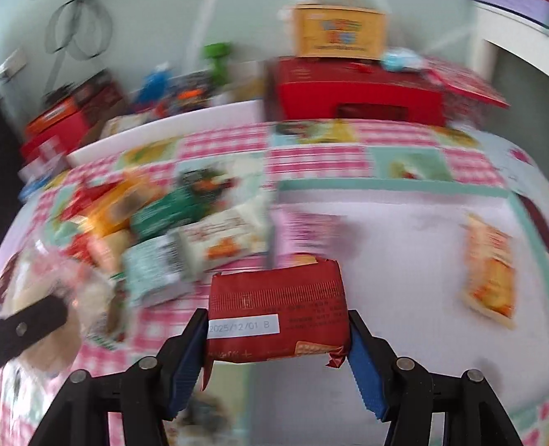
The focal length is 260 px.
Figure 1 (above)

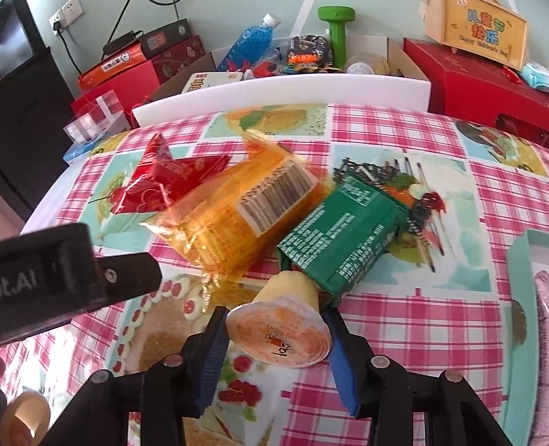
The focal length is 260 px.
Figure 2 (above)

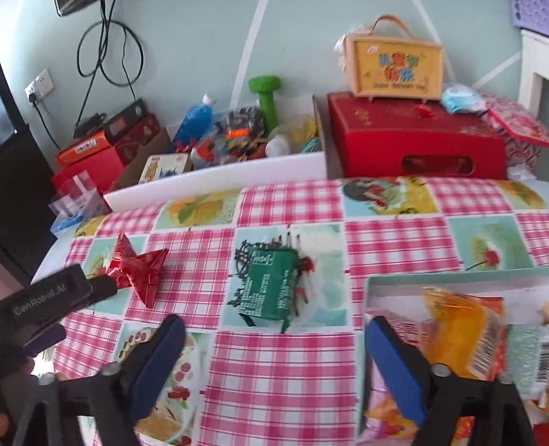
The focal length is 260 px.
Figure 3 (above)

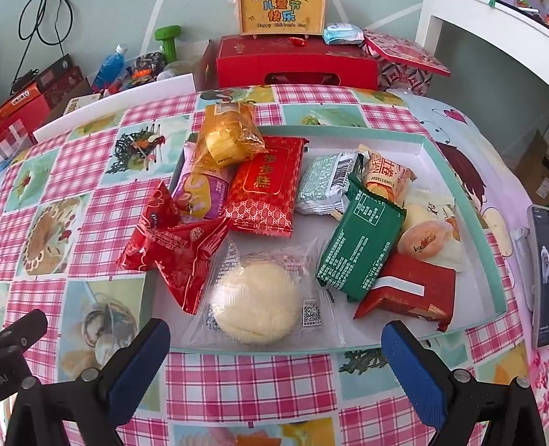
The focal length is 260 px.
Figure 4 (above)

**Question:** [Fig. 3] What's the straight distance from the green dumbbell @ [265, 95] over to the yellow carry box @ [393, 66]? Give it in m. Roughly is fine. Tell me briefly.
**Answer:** Straight line: 0.29 m.

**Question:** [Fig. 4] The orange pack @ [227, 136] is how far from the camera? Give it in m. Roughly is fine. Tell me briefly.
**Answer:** I'd say 0.20 m.

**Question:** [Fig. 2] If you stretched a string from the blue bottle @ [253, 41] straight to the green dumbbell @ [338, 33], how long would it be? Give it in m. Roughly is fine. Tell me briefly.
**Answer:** The distance is about 0.17 m.

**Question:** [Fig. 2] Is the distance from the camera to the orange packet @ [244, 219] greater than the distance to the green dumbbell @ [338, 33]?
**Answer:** nope

